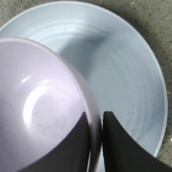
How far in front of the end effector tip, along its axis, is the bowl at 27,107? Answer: 46 mm
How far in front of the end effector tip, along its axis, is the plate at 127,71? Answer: 87 mm
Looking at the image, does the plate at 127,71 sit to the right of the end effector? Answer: yes
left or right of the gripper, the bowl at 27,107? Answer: left
